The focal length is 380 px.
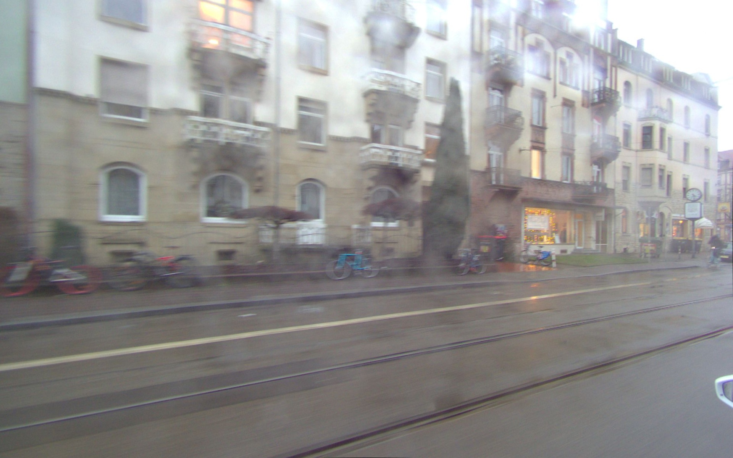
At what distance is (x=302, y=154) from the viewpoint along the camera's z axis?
17.3 meters

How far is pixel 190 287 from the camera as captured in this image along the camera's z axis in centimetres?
911

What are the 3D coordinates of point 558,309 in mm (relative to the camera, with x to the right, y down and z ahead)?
(3823, 1509, 7588)

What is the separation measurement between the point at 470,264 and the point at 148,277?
1038cm

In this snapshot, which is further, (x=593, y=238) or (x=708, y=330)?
(x=593, y=238)

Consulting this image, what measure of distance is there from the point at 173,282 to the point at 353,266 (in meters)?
4.99

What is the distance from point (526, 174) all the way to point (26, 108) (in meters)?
25.4

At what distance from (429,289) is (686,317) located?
17.5ft

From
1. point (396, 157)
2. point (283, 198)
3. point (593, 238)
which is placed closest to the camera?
point (283, 198)

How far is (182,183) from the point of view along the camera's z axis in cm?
1444

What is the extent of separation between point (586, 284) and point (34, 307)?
1368 centimetres

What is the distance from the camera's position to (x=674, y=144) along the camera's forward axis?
3694 cm

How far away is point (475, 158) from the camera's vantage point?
22.9 m

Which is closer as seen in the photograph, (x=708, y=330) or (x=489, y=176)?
(x=708, y=330)

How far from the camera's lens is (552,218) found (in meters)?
32.1

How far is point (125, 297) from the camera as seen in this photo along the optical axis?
27.9ft

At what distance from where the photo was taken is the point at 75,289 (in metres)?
8.11

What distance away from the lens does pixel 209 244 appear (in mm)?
14911

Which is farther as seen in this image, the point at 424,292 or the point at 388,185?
the point at 388,185

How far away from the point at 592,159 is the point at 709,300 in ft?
82.7

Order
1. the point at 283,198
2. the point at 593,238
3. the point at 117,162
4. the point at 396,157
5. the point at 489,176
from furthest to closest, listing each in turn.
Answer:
the point at 593,238 > the point at 489,176 > the point at 396,157 > the point at 283,198 > the point at 117,162

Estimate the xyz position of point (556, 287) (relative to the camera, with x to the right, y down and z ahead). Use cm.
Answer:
(543, 155, 1089)

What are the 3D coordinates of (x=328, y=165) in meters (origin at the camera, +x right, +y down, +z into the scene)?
(-1.97, -3.04, 17.98)
